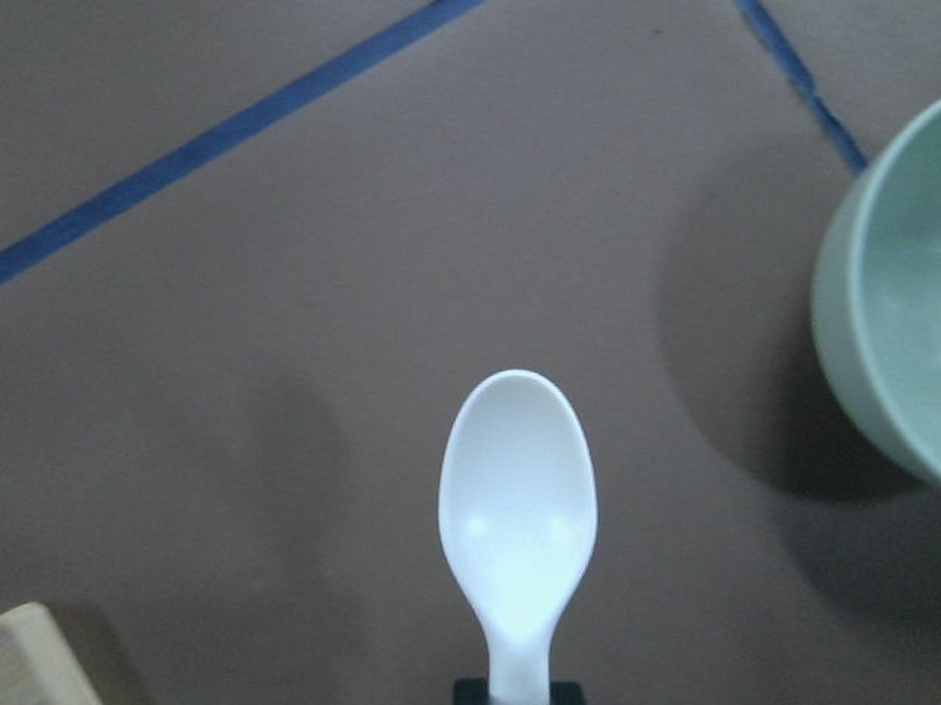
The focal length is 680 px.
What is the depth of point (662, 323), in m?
0.246
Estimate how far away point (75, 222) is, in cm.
23.3
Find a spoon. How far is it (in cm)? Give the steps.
Pixel: (518, 514)
Endpoints: (440, 537), (596, 537)
Span in the image = 596 − 440 = 156 px
Actual span ≈ 3.4 cm
Depth = focal length × actual span / span in the image = 680 × 3.4 / 156 = 14.8 cm
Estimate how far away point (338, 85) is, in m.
0.247
